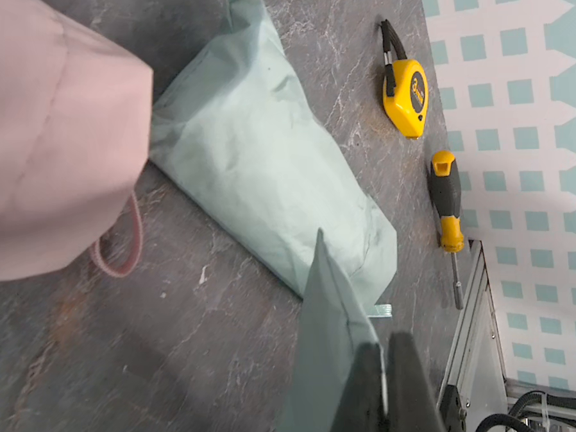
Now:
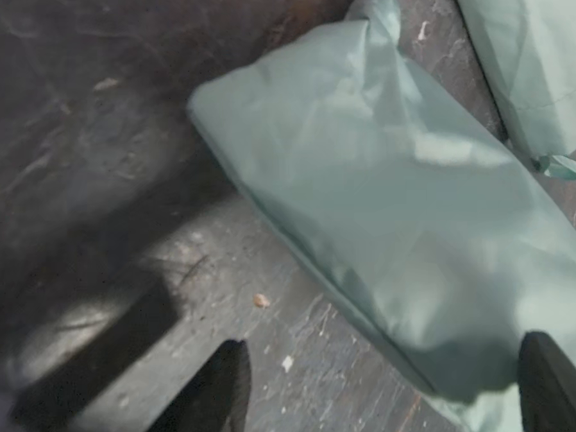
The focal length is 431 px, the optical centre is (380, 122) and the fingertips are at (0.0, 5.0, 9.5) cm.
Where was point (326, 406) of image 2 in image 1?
out of view
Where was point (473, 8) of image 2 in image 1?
[245, 245]
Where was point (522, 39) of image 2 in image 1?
[291, 258]
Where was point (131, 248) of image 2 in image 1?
out of view
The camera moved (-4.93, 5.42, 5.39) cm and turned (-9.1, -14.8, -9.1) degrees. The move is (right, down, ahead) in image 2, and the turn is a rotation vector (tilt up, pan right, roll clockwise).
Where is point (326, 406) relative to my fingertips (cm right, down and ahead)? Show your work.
Same point in image 1: out of view, so can't triangulate
Estimated depth: about 14.8 cm
Right of the camera: about -1.9 cm
Down from the camera: about 9.1 cm
Offset = (right, down, depth) - fingertips = (-1.9, 9.1, 14.8) - (0.0, 5.0, 9.5) = (-1.9, 4.1, 5.3) cm
Between the fingers? no
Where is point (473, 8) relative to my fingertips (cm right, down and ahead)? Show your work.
Same point in image 1: (245, 245)
Lens distortion: small, but non-square pixels can throw off triangulation
Estimated depth: about 16.4 cm
Right of the camera: about 3.5 cm
Down from the camera: about -4.1 cm
Offset = (right, down, depth) - fingertips = (3.5, -4.1, 16.4) - (0.0, 5.0, 9.5) = (3.5, -9.1, 6.9) cm
Between the fingers? no
